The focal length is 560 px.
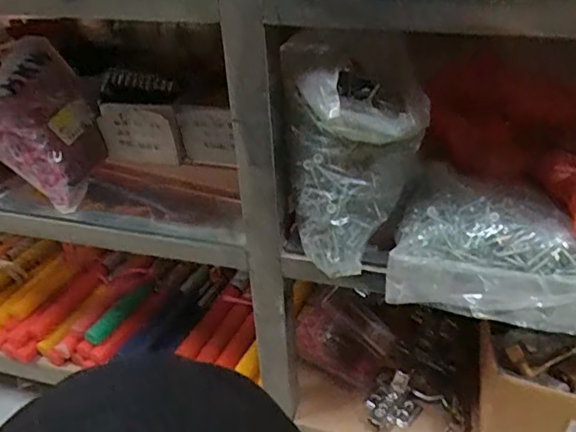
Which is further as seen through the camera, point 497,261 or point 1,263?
point 1,263

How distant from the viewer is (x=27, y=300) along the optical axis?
681 millimetres

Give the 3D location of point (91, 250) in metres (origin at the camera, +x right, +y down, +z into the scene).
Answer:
(-0.258, 0.046, 0.731)

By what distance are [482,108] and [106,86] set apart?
1.182 ft

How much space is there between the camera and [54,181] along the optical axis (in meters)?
0.495

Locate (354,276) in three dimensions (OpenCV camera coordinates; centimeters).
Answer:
(5.2, 4.8, 43.8)

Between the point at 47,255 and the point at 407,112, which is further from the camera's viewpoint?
the point at 47,255

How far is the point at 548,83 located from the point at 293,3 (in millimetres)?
247

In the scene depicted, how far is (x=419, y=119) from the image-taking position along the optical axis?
15.18 inches

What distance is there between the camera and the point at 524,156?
0.486m

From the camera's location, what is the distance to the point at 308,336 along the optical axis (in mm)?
627

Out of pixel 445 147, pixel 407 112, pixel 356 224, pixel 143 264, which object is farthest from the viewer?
pixel 143 264

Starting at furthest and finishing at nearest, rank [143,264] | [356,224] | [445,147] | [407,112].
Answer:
[143,264] > [445,147] > [356,224] > [407,112]

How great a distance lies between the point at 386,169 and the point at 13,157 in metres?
0.320

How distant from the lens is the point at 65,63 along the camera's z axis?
1.568ft

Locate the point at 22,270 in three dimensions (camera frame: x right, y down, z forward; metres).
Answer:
(-0.337, 0.069, 0.705)

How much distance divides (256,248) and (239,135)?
0.114m

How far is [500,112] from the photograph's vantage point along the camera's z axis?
0.464 meters

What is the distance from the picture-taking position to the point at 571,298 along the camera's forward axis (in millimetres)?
387

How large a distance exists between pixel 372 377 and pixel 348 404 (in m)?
0.040

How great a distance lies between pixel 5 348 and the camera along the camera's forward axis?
652 mm

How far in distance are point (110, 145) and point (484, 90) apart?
355 mm

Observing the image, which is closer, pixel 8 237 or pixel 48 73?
pixel 48 73
